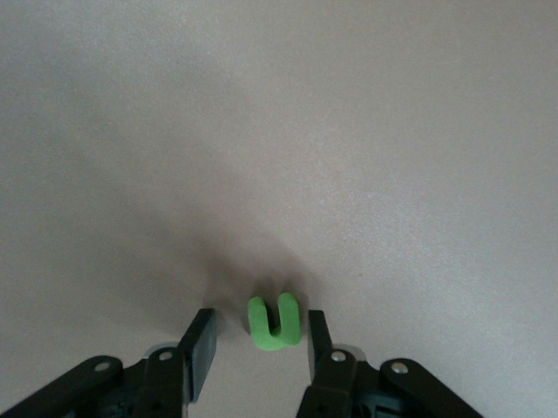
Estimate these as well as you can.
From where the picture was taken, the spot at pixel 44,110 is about 0.134 meters away.
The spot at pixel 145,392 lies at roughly 0.090 meters from the camera.
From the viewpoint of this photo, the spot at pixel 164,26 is 0.134 meters away.
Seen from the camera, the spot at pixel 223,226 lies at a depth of 0.150 meters.
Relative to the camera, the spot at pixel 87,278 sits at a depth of 0.146 meters.
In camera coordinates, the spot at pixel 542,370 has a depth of 0.184 meters.
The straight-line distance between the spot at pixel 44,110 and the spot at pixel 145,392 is 0.116 meters.
